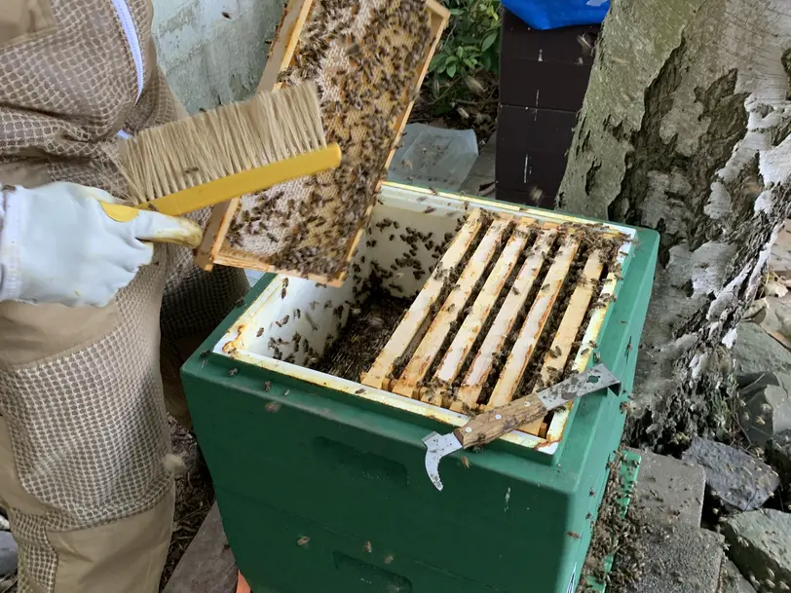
To pick up the yellow brush handle near (245, 181), how wide is it across (centimeters)? Return JSON. Answer: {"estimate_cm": 2.4}
Is the dark brown wooden box near (539, 106) nearer the camera than the hive tool, or is it the reverse? Return JSON. Answer: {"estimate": "hive tool"}
Estimate how far from the lens the bee brush is. Answer in centimeters. Return JSON. Answer: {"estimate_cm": 110.6}
